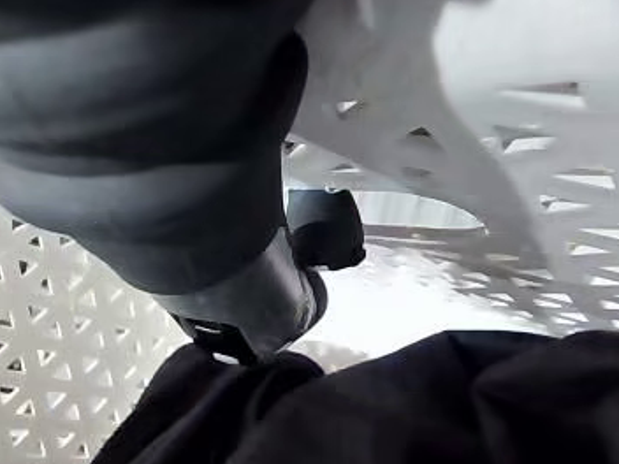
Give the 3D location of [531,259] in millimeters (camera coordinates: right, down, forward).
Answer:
(50, 6, 117)

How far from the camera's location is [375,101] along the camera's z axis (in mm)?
80

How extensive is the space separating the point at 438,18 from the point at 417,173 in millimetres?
38

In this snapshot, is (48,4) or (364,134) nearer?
(48,4)

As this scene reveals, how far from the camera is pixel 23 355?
0.19 m

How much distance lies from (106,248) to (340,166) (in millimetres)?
49

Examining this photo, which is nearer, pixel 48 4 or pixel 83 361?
pixel 48 4

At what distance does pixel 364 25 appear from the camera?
0.07 meters

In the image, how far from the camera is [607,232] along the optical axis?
0.304 ft

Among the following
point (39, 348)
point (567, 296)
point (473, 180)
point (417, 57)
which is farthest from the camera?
point (39, 348)

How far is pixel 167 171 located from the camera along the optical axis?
62mm

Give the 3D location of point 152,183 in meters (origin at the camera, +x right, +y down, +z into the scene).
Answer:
(-0.018, -0.006, 0.062)

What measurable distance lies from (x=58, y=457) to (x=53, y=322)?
0.05 metres

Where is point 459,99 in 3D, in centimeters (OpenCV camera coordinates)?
(2.1, -1.9, 7.3)

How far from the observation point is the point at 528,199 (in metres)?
0.09

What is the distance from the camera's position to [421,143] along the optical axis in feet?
0.28

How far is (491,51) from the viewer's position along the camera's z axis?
6.4cm

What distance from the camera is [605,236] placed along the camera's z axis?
9.4 cm

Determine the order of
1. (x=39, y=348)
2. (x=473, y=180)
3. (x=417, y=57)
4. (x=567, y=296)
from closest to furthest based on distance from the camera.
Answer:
(x=417, y=57) < (x=473, y=180) < (x=567, y=296) < (x=39, y=348)

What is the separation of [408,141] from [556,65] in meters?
0.03

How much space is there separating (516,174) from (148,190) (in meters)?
0.06

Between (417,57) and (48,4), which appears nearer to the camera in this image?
(48,4)
